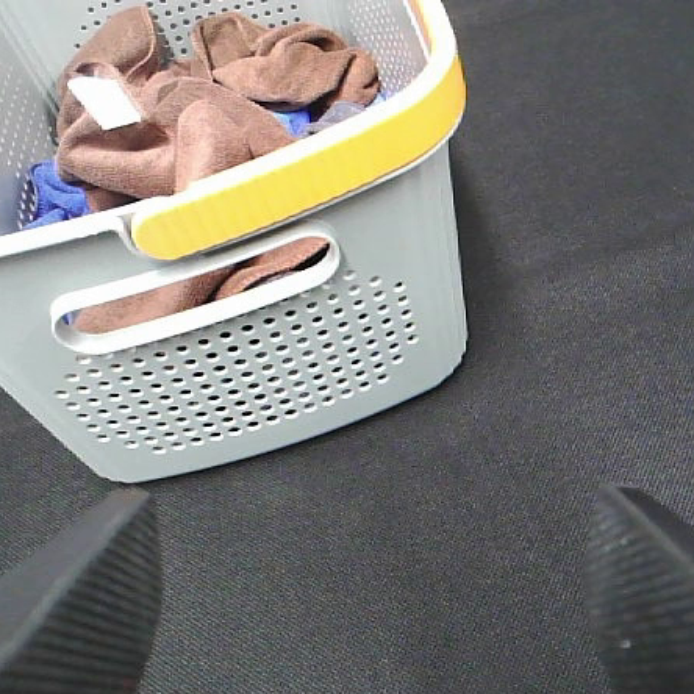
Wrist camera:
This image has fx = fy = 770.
EE vertical move in image to aim at the small white tag at <105, 102>: Up.
TCP correction for the towel at <169, 136>: Left: 10.9 cm / up: 2.5 cm.
remaining stroke from fingertips to the towel at <169, 136>: 35.3 cm.
jaw tip to the blue cloth at <52, 196> distance: 44.0 cm.
the grey basket at <263, 377> side relative to gripper (left/right): Left.
depth of the small white tag at <105, 102>: 39.6 cm.
